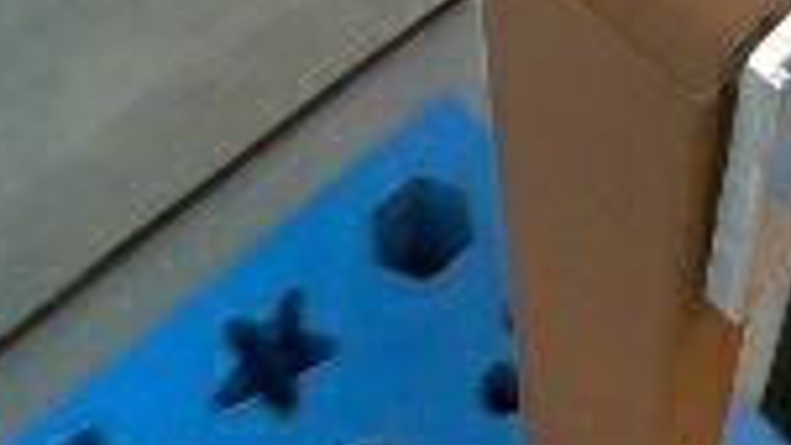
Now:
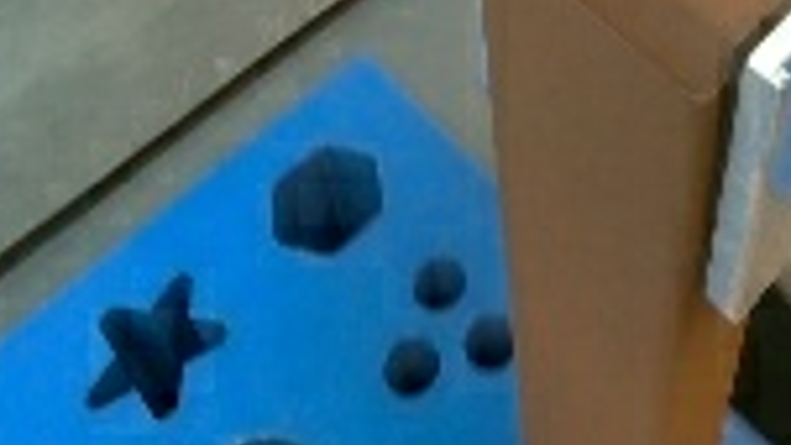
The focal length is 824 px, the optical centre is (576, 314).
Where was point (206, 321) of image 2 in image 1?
[317, 335]
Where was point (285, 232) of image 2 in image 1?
[384, 256]
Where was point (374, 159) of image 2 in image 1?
[464, 191]
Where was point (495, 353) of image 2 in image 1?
hidden
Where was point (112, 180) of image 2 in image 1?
[203, 186]
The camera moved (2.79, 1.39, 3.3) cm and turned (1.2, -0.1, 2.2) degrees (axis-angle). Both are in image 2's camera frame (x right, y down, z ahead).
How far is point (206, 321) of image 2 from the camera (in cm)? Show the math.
Same point in image 1: (317, 335)
Lens distortion: small
Without the rotation = (317, 335) rotated by (-1.2, 0.1, -2.2) degrees = (320, 362)
Parallax in x = 320 - 206 = 114 px
Pixels from centre = 320 - 576 = -256 px
Depth = (focal length · move right - pixels from centre · move ahead) / parallax = (824 · 2.79 - (-256) · 3.3) / 114 = (2298.96 - (-844.8)) / 114 = 3143.76 / 114 = 27.6 cm
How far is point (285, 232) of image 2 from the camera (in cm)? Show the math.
Same point in image 1: (384, 256)
Lens distortion: small, but non-square pixels can throw off triangulation
Depth by eye ≈ 30.7 cm
